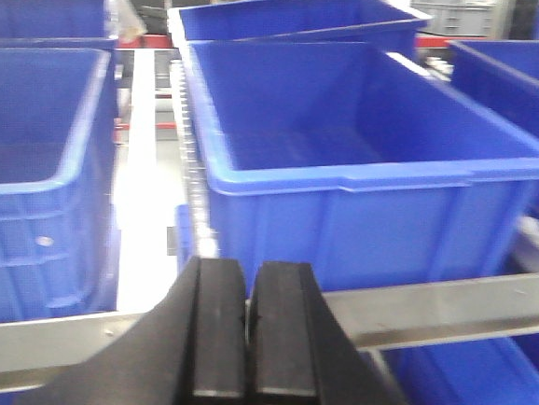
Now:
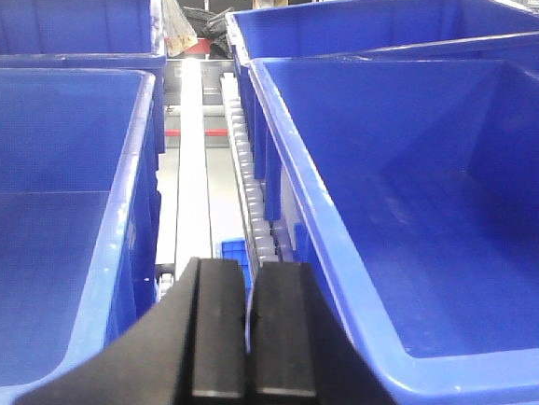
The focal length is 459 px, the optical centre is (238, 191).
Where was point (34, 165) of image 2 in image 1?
[18, 122]
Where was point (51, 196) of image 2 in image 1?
[32, 147]
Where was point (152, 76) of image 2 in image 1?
[105, 53]
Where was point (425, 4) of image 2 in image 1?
[332, 1]
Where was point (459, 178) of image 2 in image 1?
[344, 132]
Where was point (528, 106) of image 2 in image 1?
[381, 74]
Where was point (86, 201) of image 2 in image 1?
[60, 149]
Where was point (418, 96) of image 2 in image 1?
[309, 69]
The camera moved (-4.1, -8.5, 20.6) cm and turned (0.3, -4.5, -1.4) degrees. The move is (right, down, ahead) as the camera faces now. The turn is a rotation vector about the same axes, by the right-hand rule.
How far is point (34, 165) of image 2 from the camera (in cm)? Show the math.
Same point in image 1: (18, 122)
Lens distortion: small
With the camera's turn undone = (18, 122) rotated by (-0.3, 4.5, 1.4) degrees = (63, 122)
Parallax in y = 122 − 165 = -43 px
Pixels from centre = 122 − 191 = -69 px
Depth = (focal length × move down − pixels from centre × move ahead) ÷ parallax = (459 × (-8.5) − (-69) × 20.6) ÷ (-43) = (-3901.5 − (-1421.4)) ÷ (-43) = -2480.1 ÷ (-43) = 57.7 cm
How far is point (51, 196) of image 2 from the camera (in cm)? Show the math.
Same point in image 1: (32, 147)
Lens distortion: small
With the camera's turn undone = (32, 147) rotated by (-0.3, 4.5, 1.4) degrees = (75, 146)
Parallax in y = 146 − 196 = -50 px
Pixels from centre = 146 − 191 = -45 px
Depth = (focal length × move down − pixels from centre × move ahead) ÷ parallax = (459 × (-8.5) − (-45) × 20.6) ÷ (-50) = (-3901.5 − (-927)) ÷ (-50) = -2974.5 ÷ (-50) = 59.5 cm
